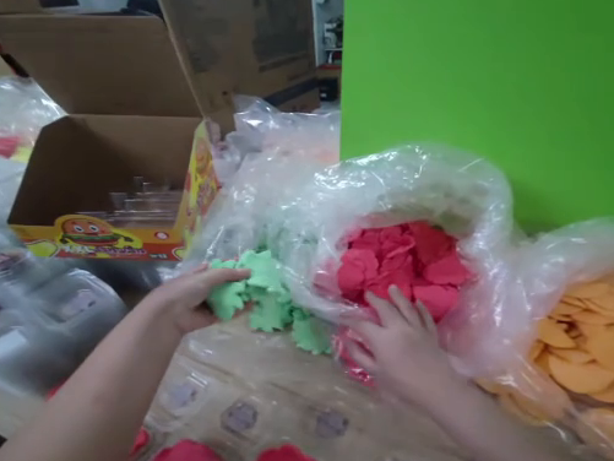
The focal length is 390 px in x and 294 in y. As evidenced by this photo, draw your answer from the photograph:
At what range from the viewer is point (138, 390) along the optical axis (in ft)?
0.919

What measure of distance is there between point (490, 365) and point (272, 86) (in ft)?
3.559

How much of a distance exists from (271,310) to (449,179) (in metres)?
0.322

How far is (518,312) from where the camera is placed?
41.4cm

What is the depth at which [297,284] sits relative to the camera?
417mm

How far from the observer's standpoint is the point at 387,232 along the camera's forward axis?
21.98 inches

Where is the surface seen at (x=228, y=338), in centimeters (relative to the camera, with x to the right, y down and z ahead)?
(-10.0, 18.4, 48.0)

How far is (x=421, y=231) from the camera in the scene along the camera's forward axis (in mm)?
565

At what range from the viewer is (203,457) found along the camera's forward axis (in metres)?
0.351

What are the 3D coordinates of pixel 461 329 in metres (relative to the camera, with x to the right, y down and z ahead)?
(0.179, 0.153, 0.438)

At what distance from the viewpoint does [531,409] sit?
405 millimetres

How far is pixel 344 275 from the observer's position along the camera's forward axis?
1.666 ft

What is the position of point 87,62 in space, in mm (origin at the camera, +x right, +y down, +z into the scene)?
(-243, -246, 446)

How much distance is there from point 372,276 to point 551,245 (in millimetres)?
203

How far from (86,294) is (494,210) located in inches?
20.35

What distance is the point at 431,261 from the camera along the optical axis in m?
0.551
